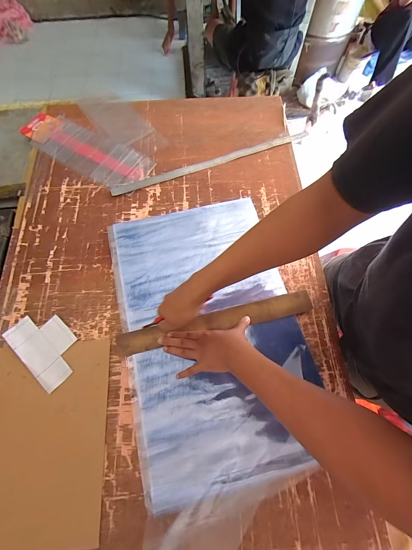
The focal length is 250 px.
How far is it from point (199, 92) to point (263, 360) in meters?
2.357

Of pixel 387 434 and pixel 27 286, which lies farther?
pixel 27 286

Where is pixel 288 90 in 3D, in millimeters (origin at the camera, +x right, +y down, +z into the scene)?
(706, -1566, 2119)

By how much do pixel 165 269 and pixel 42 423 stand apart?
392 millimetres

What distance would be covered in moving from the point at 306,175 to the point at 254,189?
1.791m

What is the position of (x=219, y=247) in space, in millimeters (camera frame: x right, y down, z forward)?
(32, -68, 615)

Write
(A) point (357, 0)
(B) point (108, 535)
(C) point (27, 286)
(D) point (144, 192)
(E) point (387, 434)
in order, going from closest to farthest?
(E) point (387, 434), (B) point (108, 535), (C) point (27, 286), (D) point (144, 192), (A) point (357, 0)

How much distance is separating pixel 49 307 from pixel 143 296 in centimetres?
21.8

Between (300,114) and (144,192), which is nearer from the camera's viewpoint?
(144,192)

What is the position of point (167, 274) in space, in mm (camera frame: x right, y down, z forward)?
(-90, 0, 589)

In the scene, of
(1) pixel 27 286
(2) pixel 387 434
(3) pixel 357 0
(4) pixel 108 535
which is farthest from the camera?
(3) pixel 357 0

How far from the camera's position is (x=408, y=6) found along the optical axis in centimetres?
177.8

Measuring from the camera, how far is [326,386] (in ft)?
1.713

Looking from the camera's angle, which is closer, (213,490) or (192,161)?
(213,490)

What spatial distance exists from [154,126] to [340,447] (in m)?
0.880

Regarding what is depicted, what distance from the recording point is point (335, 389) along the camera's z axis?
52.4 cm

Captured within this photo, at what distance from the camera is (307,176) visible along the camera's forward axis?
2.203 metres

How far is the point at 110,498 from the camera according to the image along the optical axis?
0.445 metres

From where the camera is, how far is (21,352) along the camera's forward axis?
1.737 feet

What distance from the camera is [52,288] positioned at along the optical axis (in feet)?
1.936

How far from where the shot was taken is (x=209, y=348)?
457 millimetres

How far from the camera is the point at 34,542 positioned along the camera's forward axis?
0.424m

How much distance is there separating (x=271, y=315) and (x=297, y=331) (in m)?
0.071
